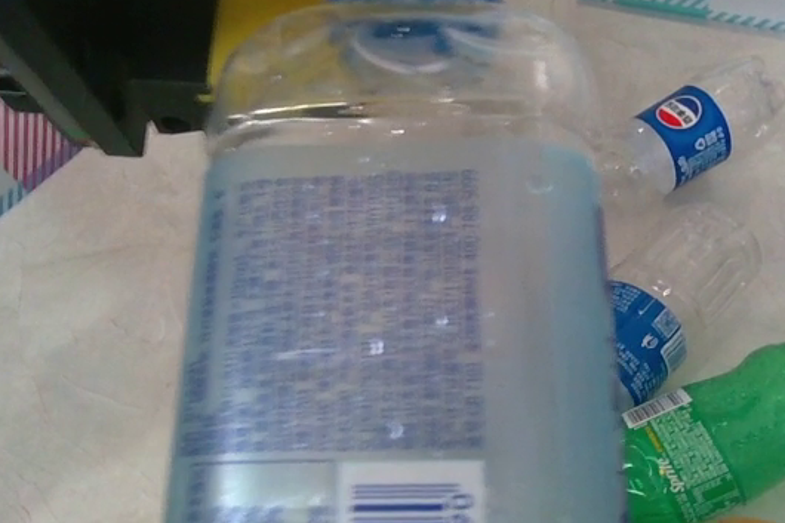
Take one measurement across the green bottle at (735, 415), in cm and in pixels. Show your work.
Real size ≈ 5.3 cm
Opposite edges: (719, 376), (765, 489)
Size in pixels = √((765 - 719)² + (489 - 376)²) = 122 px
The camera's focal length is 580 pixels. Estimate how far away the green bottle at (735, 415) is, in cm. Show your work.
Depth = focal length × real size / size in pixels = 580 × 5.3 / 122 = 25.2 cm
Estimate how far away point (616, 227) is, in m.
0.402
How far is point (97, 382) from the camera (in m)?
0.425
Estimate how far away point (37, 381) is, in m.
0.438
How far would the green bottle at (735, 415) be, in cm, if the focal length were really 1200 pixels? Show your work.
Depth = focal length × real size / size in pixels = 1200 × 5.3 / 122 = 52.1 cm
